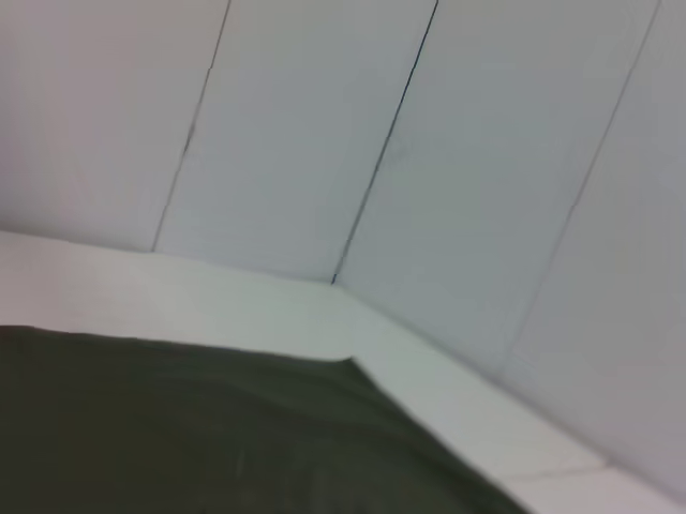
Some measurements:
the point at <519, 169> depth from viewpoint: 1010 mm
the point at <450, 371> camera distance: 962 mm
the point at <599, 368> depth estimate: 881 mm
